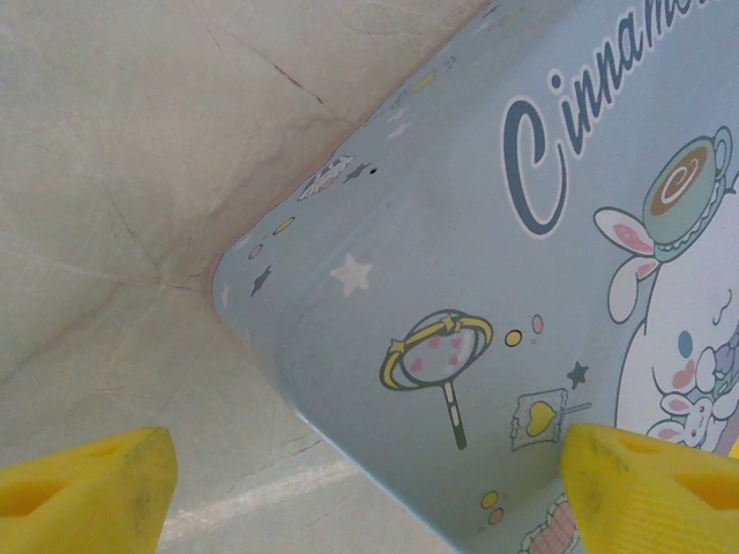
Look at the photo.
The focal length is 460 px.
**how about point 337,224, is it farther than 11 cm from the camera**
Nope

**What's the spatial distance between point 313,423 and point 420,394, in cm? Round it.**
Around 2 cm.

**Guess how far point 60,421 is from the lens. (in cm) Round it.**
Roughly 11 cm.

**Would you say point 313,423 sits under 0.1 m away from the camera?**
Yep

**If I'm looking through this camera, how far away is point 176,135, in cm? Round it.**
12 cm or so.

